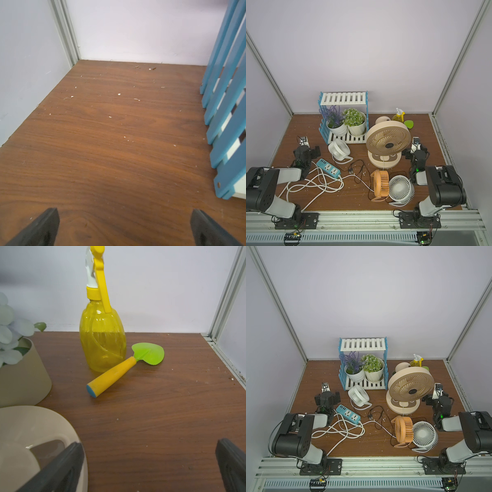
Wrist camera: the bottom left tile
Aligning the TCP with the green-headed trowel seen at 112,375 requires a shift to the left.
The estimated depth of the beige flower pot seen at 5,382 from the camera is 17.9 centimetres.
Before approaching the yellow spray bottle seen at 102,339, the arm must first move 7.3 centimetres to the left and 2.5 centimetres up.
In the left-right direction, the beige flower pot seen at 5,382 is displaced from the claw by 18.2 centimetres to the left.
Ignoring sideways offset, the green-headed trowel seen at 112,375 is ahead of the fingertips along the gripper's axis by 15.4 centimetres.
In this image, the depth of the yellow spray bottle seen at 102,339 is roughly 23.7 centimetres.
